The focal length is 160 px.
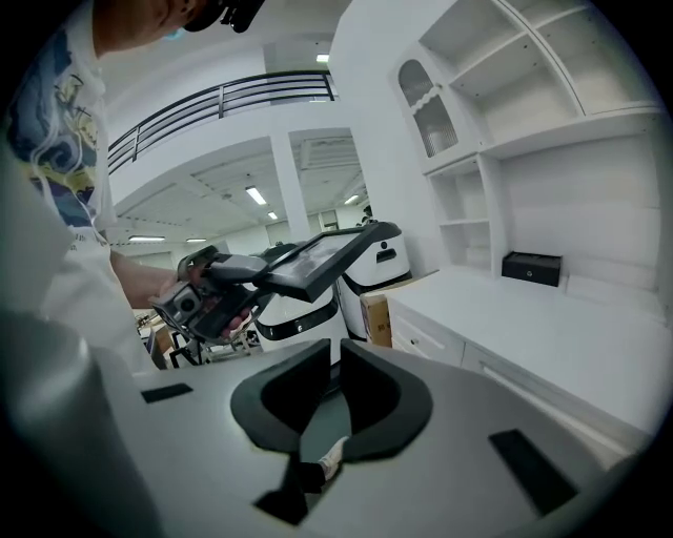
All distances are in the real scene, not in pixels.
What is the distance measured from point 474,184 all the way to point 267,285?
3.176 ft

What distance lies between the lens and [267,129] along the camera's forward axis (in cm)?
138.7

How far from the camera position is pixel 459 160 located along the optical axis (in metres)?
0.456

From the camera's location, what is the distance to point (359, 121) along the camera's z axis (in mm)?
1384

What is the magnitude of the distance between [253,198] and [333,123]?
2392 millimetres

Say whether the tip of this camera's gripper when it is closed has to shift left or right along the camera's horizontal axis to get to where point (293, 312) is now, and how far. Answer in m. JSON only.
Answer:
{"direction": "left", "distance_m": 0.230}

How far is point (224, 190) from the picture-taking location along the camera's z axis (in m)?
2.728

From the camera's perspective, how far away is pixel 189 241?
4021mm

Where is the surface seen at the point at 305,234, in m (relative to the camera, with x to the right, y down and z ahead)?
(-0.341, -0.326, 1.647)

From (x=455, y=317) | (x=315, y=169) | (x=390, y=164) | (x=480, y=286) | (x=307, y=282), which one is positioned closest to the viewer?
(x=307, y=282)

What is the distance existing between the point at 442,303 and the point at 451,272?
0.919 ft

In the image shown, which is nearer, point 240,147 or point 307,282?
point 307,282

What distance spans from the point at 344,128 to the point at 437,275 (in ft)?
6.455

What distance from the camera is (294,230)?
63.42 inches

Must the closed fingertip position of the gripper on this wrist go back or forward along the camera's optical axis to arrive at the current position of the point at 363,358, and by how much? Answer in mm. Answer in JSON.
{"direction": "back", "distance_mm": 29}

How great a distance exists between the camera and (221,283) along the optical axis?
0.592 feet

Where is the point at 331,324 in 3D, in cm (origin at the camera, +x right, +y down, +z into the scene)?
(-3.5, 34.8, 90.9)

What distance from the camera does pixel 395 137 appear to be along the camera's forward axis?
100.2 centimetres

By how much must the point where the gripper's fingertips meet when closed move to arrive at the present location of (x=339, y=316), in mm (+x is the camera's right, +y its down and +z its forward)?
(16, 270, 867)

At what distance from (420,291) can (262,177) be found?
3343mm

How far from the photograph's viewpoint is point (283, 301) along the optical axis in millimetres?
822

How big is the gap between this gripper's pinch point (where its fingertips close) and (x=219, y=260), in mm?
181

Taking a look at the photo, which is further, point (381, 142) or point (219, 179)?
point (219, 179)

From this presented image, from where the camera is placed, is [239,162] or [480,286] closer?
[480,286]

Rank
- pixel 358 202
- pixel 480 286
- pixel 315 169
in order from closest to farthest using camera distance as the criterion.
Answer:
pixel 480 286
pixel 315 169
pixel 358 202

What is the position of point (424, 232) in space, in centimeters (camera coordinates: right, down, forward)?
(63.9, -24.3, 108.0)

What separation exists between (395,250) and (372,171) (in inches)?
38.70
